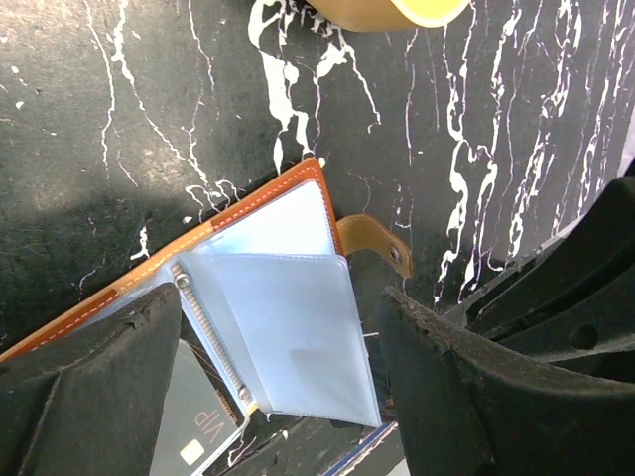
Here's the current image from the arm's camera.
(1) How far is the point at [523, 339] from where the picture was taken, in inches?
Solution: 7
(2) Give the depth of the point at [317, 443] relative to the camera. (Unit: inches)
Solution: 11
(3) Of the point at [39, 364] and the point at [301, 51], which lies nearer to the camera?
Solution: point at [39, 364]
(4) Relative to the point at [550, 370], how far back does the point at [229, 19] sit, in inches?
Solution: 3
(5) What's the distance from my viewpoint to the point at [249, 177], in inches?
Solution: 7
